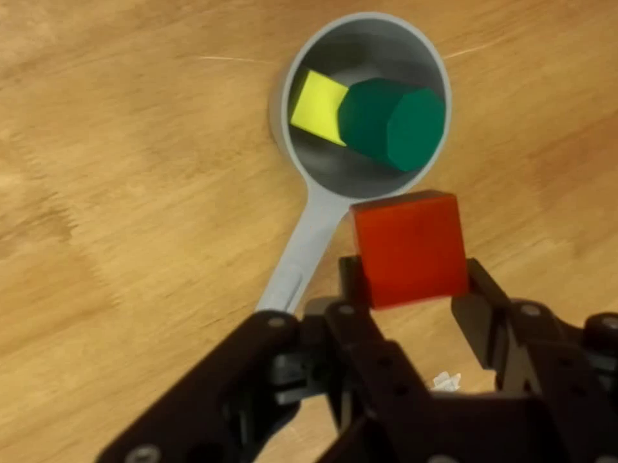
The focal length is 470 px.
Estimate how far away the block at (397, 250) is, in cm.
14.8
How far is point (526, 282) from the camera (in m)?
0.355
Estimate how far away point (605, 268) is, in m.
0.378
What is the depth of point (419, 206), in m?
0.148
